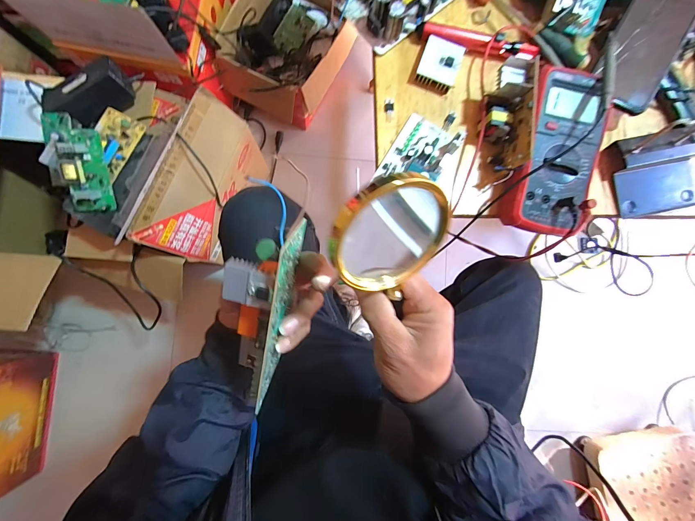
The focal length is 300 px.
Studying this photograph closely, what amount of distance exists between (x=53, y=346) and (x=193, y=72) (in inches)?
32.08

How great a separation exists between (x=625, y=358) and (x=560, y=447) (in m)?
0.381

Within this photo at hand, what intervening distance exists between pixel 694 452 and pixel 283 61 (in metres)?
1.597

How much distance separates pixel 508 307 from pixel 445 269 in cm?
41.1

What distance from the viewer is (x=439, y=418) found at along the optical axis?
25.7 centimetres

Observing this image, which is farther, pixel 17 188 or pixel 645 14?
pixel 17 188

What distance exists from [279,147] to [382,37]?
60.6 centimetres

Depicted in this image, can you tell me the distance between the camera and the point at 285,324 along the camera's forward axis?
0.265 metres

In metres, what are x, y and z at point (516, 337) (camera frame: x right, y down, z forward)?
(0.279, 0.127, 0.492)

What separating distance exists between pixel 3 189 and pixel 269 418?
87.0 cm

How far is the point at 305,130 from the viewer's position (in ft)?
3.050

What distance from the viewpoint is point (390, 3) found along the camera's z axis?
346mm

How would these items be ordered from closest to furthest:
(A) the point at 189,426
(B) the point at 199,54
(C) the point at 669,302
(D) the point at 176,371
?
(A) the point at 189,426, (D) the point at 176,371, (B) the point at 199,54, (C) the point at 669,302

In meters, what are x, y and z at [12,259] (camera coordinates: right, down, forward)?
(-0.656, -0.002, 0.586)

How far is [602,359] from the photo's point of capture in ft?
3.241

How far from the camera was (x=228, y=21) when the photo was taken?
740 mm

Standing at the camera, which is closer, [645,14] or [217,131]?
[645,14]

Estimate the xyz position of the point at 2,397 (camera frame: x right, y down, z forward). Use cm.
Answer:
(-81.5, 32.4, 70.5)

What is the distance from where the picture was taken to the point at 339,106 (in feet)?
3.006

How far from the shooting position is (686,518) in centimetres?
80.0

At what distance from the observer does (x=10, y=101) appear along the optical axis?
0.627m

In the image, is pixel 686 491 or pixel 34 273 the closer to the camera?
pixel 34 273

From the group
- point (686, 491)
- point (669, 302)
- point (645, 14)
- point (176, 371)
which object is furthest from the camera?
point (669, 302)
